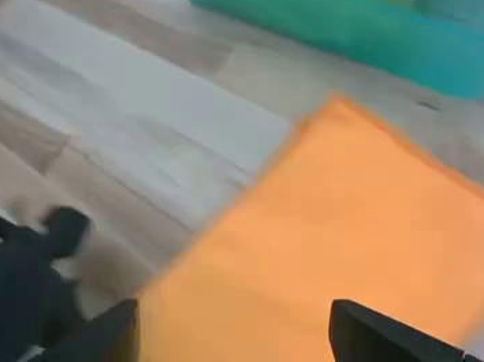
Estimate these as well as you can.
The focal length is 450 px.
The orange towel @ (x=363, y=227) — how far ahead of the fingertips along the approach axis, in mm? 145 mm.
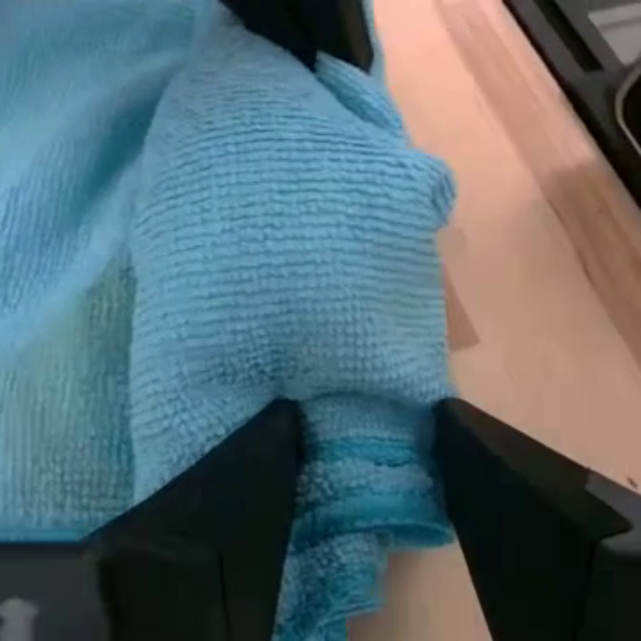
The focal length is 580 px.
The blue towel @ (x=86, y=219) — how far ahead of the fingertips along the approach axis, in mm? 32 mm.
